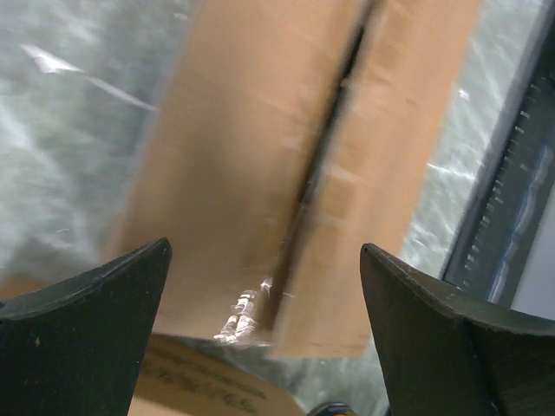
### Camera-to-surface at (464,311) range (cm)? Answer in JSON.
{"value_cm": 7.7}

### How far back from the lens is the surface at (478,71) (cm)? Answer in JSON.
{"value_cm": 37.9}

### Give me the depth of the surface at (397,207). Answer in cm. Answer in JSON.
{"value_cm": 20.6}

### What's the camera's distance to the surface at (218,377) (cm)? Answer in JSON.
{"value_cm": 25.2}

